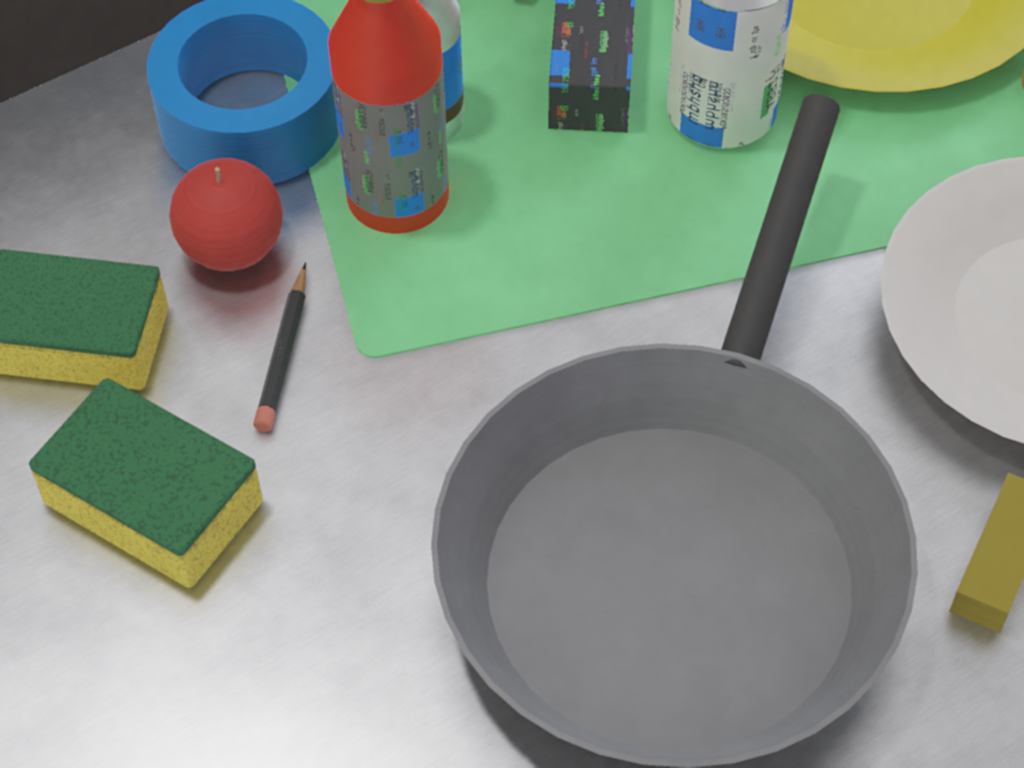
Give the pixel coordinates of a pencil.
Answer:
[281, 354]

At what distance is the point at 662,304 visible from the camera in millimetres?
1133

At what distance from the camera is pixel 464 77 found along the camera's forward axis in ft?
4.033

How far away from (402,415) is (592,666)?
7.19 inches

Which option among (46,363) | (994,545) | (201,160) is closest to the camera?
(994,545)

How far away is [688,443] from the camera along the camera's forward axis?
1.076m

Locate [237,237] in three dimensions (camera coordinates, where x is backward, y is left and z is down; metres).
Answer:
(-1.109, 0.151, -0.081)

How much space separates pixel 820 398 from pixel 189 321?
354 millimetres

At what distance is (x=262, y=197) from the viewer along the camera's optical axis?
1.115 meters

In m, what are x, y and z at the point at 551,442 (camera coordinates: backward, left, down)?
(-1.066, -0.021, 0.031)

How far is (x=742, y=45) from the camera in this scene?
111.8 centimetres

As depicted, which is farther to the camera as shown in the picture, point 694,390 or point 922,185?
point 922,185

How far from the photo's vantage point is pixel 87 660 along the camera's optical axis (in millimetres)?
1011

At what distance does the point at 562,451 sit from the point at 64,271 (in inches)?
11.45

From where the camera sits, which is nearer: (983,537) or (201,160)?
(983,537)

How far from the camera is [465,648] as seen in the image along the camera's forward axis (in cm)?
96.3

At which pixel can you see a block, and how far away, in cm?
[995, 562], 101.3 cm

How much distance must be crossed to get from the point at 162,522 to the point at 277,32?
34.1 cm

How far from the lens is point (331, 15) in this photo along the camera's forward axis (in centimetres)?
126.0
